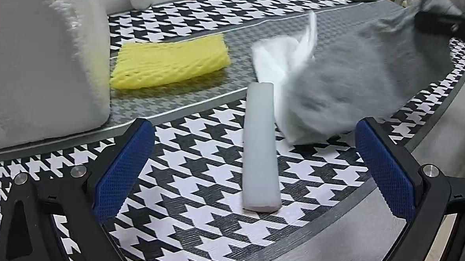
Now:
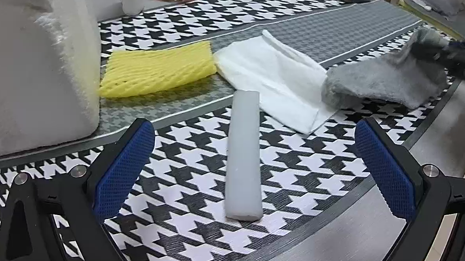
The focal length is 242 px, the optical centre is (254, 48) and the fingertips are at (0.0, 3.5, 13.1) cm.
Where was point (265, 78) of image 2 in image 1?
[279, 71]
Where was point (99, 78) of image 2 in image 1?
[109, 70]
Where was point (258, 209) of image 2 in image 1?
[276, 200]
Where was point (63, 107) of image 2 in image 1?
[73, 96]
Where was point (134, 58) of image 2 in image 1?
[145, 51]
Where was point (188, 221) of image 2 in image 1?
[205, 213]
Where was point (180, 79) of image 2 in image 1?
[194, 71]
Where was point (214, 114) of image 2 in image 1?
[228, 106]
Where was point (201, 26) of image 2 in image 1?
[212, 20]
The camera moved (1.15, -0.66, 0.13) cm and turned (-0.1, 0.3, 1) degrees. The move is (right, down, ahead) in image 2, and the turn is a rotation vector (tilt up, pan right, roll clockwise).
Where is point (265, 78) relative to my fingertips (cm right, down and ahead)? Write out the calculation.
Match in image 1: (279, 71)
Lens distortion: small
Without the rotation = (279, 71) rotated by (0.1, -0.3, -1) degrees = (278, 70)
Shift in x = 278 - 265 = 13 px
Pixels from centre = 278 - 254 = 24 px
Depth = (focal length · move right - pixels from centre · move ahead) / shift = (242 · 1.15 - 24 · 0.13) / 13 = (278.3 - 3.12) / 13 = 275.18 / 13 = 21.2 cm
Right of the camera = (x - centre x) · depth / focal length = (265 - 254) · 21.2 / 242 = 1.0 cm
Down from the camera = (y - centre y) · depth / focal length = (78 - 48) · 21.2 / 242 = 2.6 cm
From the fingertips = (right, down, depth) - fingertips = (1.0, 2.6, 21.2) - (0.0, 3.5, 13.1) = (1.0, -0.9, 8.1) cm
If I closed now, would that point be between the fingertips? no
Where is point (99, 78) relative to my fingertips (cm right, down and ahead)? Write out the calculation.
Match in image 1: (109, 70)
Lens distortion: too large to triangulate
Depth by eye ≈ 20.4 cm
Right of the camera ≈ -15.4 cm
Down from the camera ≈ 3.0 cm
From the fingertips = (right, down, depth) - fingertips = (-15.4, 3.0, 20.4) - (0.0, 3.5, 13.1) = (-15.4, -0.5, 7.3) cm
If I closed now, would that point be between the fingertips? no
